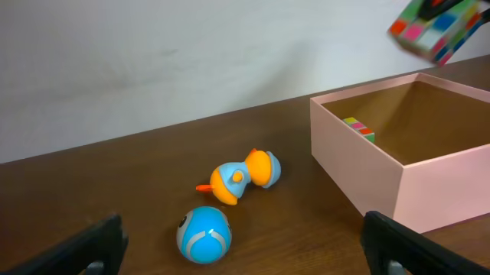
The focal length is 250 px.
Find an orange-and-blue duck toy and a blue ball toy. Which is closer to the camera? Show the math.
Orange-and-blue duck toy: pixel (257, 171), depth ~ 34.6 cm
Blue ball toy: pixel (204, 230), depth ~ 25.0 cm
Compare the depths: 25.0 < 34.6
Closer to the camera: blue ball toy
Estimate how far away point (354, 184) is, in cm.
30.1
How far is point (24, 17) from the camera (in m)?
0.467
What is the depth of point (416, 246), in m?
0.067
